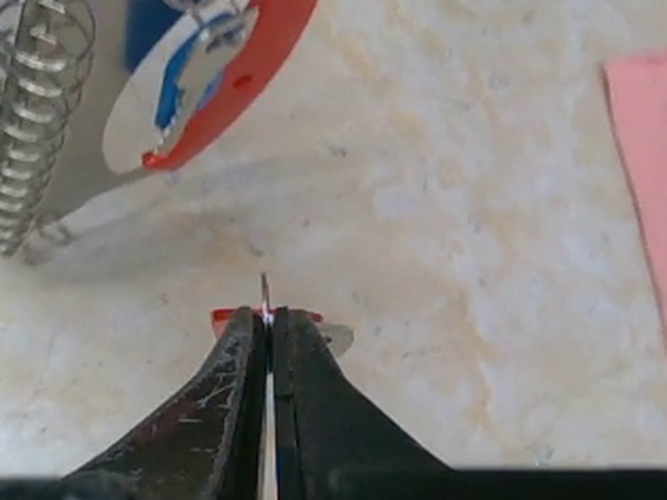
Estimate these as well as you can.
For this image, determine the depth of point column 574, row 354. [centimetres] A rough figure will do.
32 cm

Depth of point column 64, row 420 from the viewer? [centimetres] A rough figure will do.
27 cm

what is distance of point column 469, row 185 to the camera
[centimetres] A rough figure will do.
34 cm

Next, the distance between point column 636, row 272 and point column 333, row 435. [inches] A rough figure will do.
11 in

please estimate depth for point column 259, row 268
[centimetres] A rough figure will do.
30 cm

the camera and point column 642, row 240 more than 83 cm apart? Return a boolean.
False

